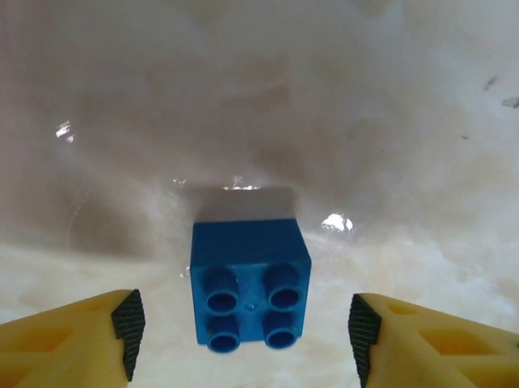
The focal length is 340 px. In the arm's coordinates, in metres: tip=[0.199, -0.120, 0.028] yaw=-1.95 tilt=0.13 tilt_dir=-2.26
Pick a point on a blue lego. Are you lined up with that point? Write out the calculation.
Blue lego: pixel (250, 265)
Going straight down, the gripper lands at: (246, 308)
Offset right in the picture: about 0.002 m
Offset up in the picture: about 0.015 m
Picture right, in the arm's axes = (cos(yaw), sin(yaw)) = (cos(-1.95), sin(-1.95)) = (-0.370, -0.929)
Picture up, in the arm's axes = (-sin(yaw), cos(yaw)) = (0.929, -0.370)
Move = offset right * picture right + offset up * picture up = 0.002 * (-0.370, -0.929) + 0.015 * (0.929, -0.370) = (0.013, -0.007) m
Goal = tip + move = (0.199, -0.120) + (0.013, -0.007) = (0.212, -0.127) m
Length of the move = sqrt(0.013^2 + (-0.007)^2) = 0.015 m
Lined up (within 0.02 m)? 0.015 < 0.02, so yes
